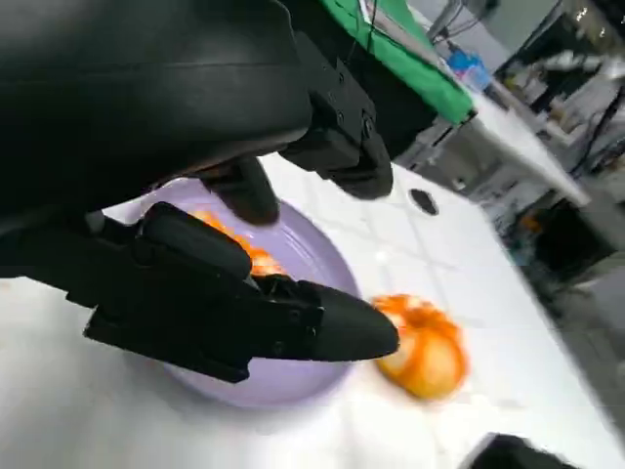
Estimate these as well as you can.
Question: How far from the camera would you say the orange bread at (427, 345) is? Tell me briefly. If something is missing from the image, reply "null".
Answer: Approximately 32.2 cm.

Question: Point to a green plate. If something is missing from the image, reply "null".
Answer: null

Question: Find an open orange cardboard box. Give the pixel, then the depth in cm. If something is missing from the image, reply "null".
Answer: null

Question: How far is the plate at (293, 376) from me, looking through this camera? Tell me briefly. If something is missing from the image, reply "null".
Answer: Roughly 27.2 cm.

